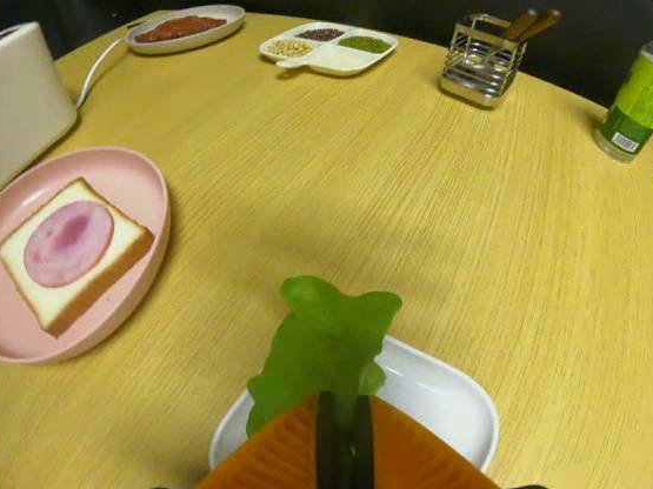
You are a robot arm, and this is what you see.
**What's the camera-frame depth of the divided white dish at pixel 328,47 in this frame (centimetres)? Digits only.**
45.1

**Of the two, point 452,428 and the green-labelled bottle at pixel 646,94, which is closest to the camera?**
point 452,428

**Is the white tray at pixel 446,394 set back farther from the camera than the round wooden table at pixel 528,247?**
No

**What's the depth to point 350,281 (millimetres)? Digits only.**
265

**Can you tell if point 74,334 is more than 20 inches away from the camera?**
No

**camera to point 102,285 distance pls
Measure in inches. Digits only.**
9.1

